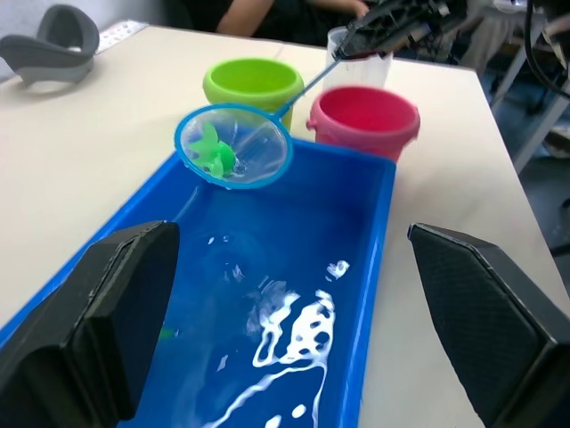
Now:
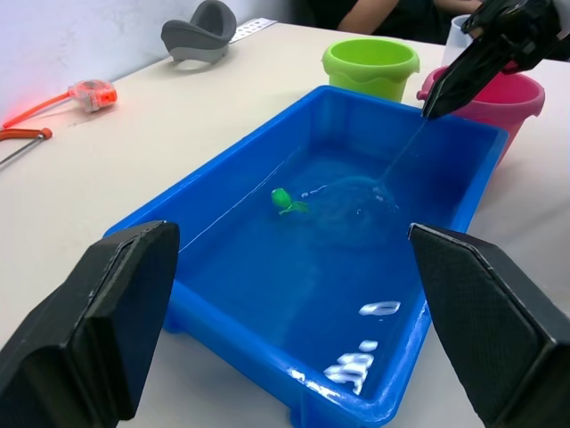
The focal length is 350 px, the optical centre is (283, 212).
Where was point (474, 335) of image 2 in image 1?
on the gripper
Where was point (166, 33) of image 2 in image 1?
[6, 50]
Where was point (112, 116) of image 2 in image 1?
out of view
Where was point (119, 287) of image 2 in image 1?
on the gripper
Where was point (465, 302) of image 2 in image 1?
on the gripper
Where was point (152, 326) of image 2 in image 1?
on the gripper
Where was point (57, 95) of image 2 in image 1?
out of view
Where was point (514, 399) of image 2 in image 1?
on the gripper
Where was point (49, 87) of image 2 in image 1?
out of view
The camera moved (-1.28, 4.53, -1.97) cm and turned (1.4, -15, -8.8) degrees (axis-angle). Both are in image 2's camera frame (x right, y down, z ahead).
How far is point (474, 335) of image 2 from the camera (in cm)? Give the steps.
Same point in image 1: it moves with the camera, so can't triangulate
Depth ≈ 7.2 cm
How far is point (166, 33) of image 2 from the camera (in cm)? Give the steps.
Same point in image 1: (6, 50)
Lens distortion: small
Without the rotation = (6, 50) rotated by (-1.4, 15, 8.8) degrees = (155, 54)
Shift in y = 54 - 33 = 21 px
Pixels from centre = 54 - 212 = -158 px
Depth = (focal length × move down - pixels from centre × move ahead) / shift = (350 × 4.53 - (-158) × (-1.97)) / 21 = (1585.5 - 311.26) / 21 = 1274.24 / 21 = 60.7 cm
